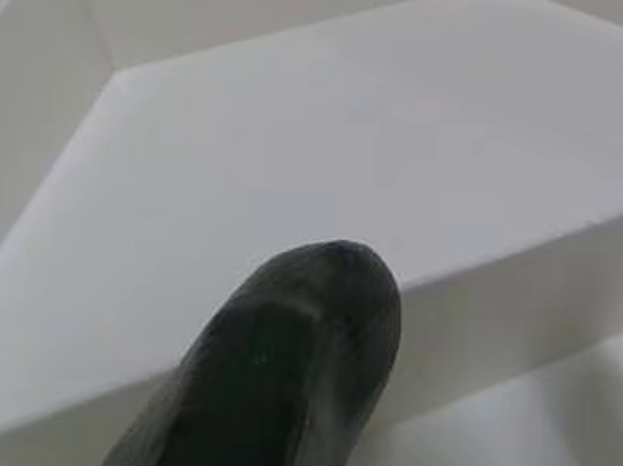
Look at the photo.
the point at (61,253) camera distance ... 162 millimeters
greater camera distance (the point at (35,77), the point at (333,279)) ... The point at (35,77)
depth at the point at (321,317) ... 78 millimeters
